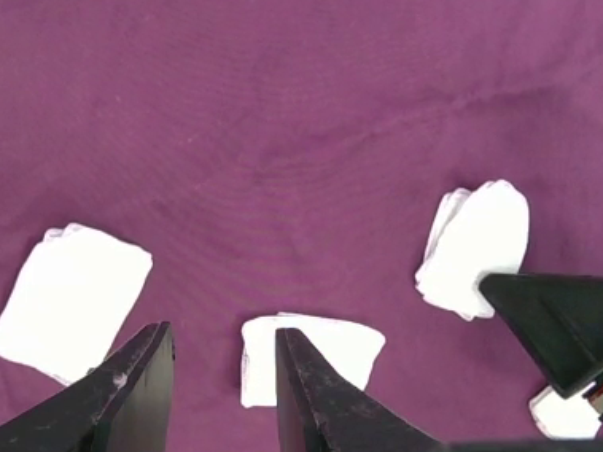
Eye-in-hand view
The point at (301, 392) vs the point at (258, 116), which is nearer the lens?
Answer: The point at (301, 392).
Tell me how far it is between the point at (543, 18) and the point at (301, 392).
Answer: Approx. 34.2 cm.
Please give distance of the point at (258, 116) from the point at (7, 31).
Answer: Approx. 12.4 cm.
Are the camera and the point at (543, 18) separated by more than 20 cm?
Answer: Yes.
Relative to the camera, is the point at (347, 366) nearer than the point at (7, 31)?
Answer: No.
